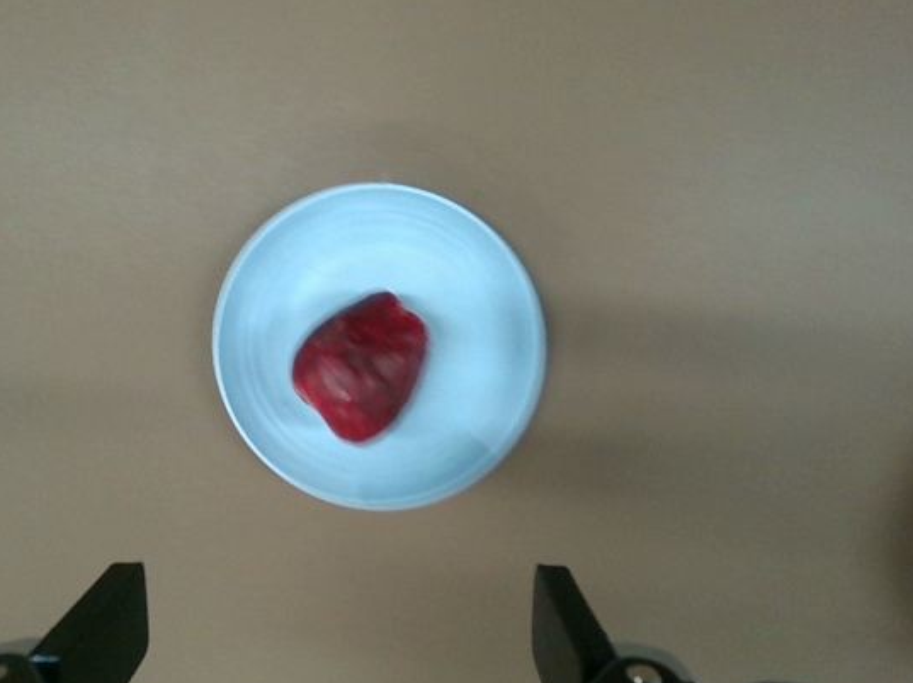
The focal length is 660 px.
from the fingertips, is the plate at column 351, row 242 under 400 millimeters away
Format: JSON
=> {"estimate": true}
